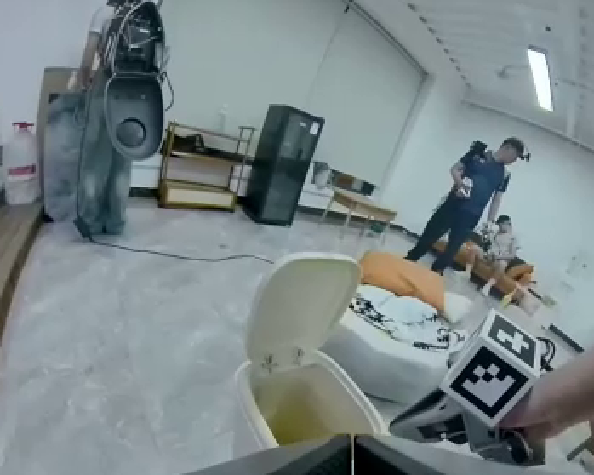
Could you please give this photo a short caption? Gripper working in a bright room with people
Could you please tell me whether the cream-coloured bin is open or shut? The bin is open, with its lid raised.
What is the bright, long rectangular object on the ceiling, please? A ceiling light
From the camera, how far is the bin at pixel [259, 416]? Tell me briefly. About 33.1cm.
